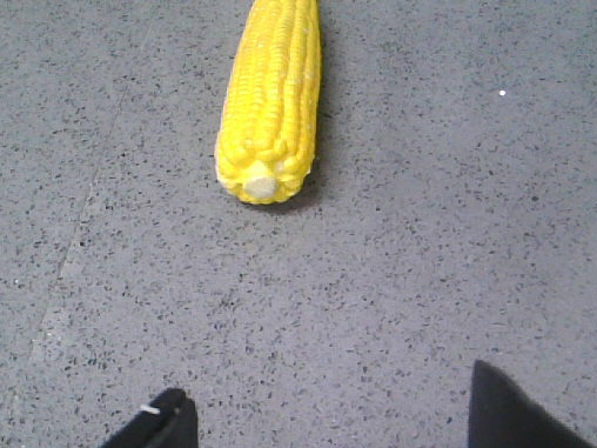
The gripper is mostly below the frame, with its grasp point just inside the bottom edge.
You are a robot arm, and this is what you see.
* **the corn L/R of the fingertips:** left
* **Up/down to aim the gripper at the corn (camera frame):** up
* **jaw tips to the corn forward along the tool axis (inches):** 7
